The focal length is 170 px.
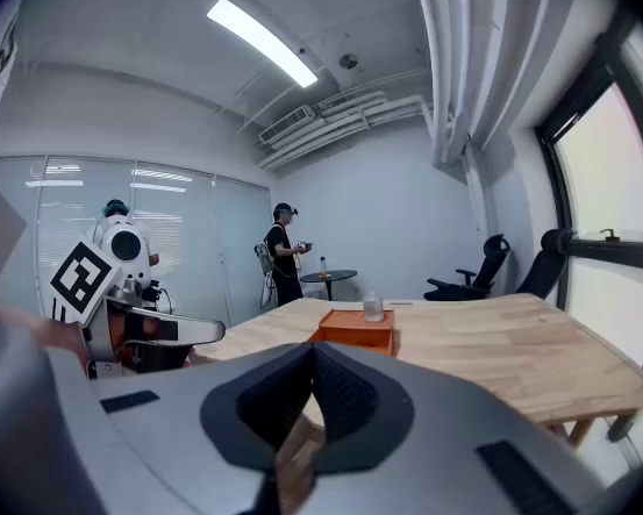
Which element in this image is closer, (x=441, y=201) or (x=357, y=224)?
(x=441, y=201)

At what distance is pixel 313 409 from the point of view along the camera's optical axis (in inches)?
12.10

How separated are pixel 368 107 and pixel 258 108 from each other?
5.590 ft

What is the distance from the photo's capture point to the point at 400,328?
0.61 meters

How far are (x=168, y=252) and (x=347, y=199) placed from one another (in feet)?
8.39

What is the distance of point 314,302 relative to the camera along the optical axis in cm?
110.1

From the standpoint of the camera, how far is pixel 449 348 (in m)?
0.42

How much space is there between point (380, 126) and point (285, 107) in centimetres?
152.0

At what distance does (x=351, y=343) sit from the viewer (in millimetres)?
547

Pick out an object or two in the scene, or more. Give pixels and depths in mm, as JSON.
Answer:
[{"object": "box", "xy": [354, 327], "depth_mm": 535}]

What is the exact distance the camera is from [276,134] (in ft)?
7.33

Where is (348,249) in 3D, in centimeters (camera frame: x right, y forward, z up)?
(41.2, 268.4, 12.5)

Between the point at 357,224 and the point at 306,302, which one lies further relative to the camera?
the point at 357,224

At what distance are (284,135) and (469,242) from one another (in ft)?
9.77

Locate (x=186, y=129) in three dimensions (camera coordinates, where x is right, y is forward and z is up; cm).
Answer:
(-189.5, 175.4, 182.4)

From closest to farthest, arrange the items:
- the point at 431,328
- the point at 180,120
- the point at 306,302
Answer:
the point at 431,328 → the point at 306,302 → the point at 180,120

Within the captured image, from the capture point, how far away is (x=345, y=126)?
2.15 m

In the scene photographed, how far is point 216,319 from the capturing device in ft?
6.93
